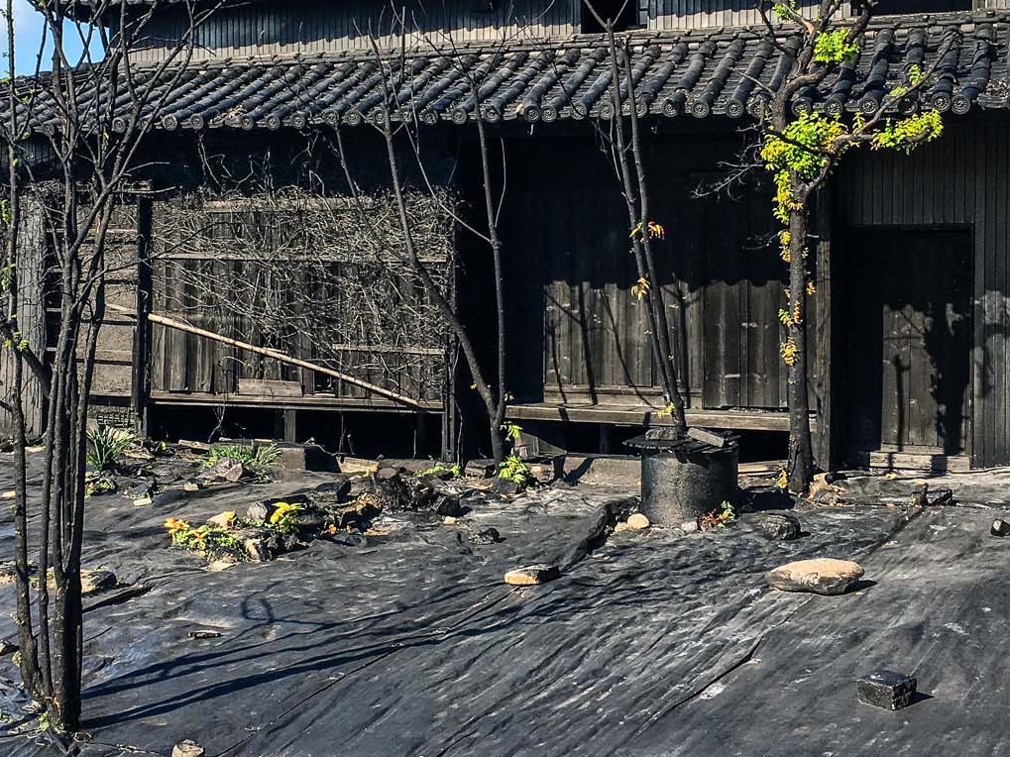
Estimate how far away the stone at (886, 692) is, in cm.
530.1
